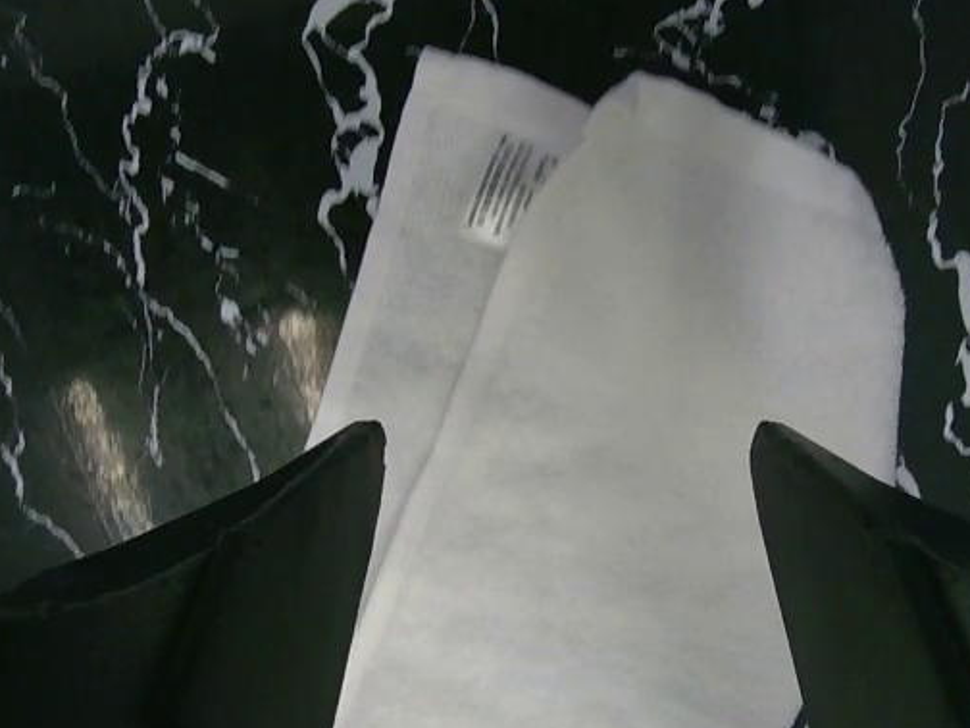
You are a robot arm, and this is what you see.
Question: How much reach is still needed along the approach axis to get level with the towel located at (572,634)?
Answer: Approx. 1.3 centimetres.

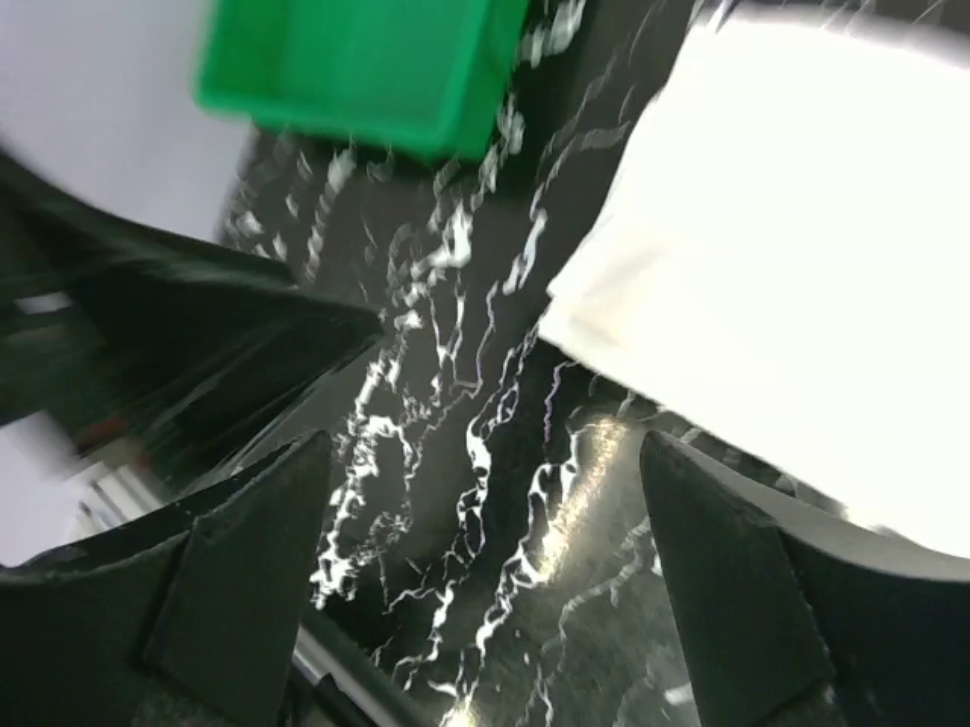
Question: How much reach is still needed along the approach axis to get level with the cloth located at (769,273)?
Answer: Approx. 14.7 centimetres.

